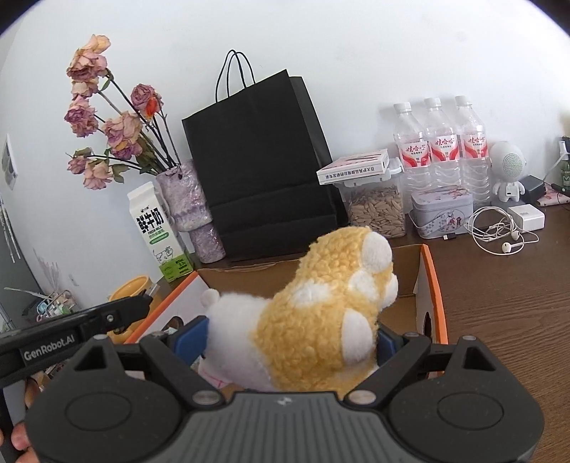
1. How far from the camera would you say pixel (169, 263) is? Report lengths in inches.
Around 22.7 in
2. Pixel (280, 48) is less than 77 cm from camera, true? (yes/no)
Yes
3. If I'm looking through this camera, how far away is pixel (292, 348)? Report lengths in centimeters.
Around 10.1 cm
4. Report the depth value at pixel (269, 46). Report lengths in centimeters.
Around 42.1 cm
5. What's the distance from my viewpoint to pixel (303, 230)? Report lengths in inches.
Around 19.2 in
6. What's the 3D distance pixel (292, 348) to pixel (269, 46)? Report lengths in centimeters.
Around 57.4 cm
